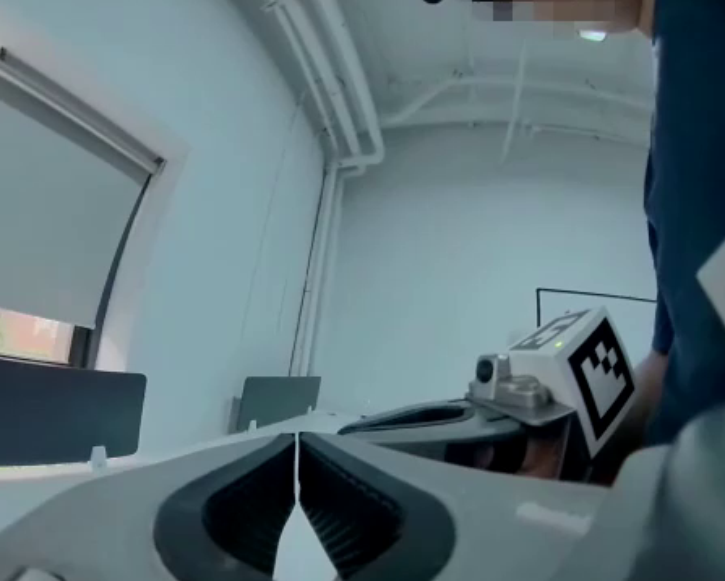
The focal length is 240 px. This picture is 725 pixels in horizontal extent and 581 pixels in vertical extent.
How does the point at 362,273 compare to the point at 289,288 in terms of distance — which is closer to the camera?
the point at 289,288

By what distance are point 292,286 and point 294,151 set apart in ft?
2.873

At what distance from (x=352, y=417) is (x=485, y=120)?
3.006 meters

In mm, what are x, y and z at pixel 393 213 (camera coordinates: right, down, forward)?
(268, -646, 2075)

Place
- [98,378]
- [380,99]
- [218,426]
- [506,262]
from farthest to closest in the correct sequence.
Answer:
[380,99] > [506,262] > [218,426] > [98,378]

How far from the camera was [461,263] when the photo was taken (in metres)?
1.869

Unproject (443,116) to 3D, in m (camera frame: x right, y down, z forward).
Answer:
(0.807, -1.604, 2.079)

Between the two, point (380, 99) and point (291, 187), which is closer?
point (291, 187)

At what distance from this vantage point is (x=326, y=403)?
1660 mm

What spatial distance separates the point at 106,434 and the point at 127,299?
402 millimetres

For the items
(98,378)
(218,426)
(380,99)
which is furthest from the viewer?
(380,99)

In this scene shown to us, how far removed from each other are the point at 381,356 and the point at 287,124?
1.674 metres

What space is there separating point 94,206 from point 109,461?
792 millimetres

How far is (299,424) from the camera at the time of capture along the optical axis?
1.176m

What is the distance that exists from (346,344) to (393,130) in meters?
2.206

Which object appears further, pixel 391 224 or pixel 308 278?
pixel 391 224

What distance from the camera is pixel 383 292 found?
1.874m

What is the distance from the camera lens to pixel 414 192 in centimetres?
211.3

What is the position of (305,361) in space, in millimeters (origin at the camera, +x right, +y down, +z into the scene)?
(-359, 460, 1513)

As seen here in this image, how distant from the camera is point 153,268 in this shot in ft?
1.848

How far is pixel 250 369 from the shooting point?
1.048m

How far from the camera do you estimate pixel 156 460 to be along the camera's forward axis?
1.419ft

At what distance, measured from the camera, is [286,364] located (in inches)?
54.74
